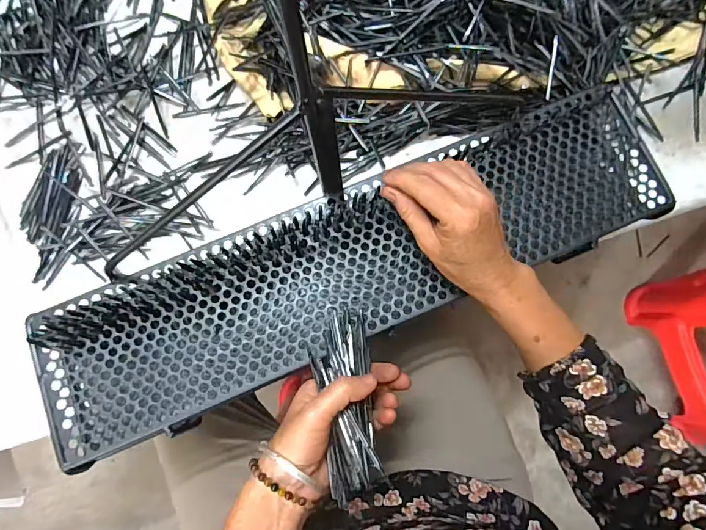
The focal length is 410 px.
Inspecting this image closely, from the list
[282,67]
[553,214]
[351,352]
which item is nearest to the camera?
[351,352]

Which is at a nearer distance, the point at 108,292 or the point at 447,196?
the point at 447,196

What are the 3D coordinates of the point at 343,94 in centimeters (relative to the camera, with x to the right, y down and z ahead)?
(-1.1, -20.5, 49.6)

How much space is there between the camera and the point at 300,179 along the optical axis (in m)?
0.49

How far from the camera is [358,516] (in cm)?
39.0

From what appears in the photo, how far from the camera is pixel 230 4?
0.51 meters

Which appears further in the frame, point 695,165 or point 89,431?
point 695,165

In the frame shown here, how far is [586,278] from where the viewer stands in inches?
43.95

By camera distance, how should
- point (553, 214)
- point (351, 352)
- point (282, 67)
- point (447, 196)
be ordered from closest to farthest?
point (447, 196) → point (351, 352) → point (553, 214) → point (282, 67)

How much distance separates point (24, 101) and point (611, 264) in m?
1.28

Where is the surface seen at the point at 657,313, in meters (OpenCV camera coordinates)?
(0.750, 0.120, 1.013)

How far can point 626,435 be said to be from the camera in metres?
0.31

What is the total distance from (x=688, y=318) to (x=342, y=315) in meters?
0.96

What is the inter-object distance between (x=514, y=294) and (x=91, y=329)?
0.37 metres

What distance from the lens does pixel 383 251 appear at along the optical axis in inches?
15.34

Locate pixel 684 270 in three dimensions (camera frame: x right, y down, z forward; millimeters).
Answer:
(914, 16, 1135)

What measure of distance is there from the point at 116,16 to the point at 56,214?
276 millimetres

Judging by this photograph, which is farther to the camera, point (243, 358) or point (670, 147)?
point (670, 147)

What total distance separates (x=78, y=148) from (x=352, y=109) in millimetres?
335

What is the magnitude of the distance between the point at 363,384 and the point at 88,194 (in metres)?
0.40

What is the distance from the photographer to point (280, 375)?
0.37m

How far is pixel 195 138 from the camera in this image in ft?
1.65

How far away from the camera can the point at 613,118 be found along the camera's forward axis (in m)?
0.41
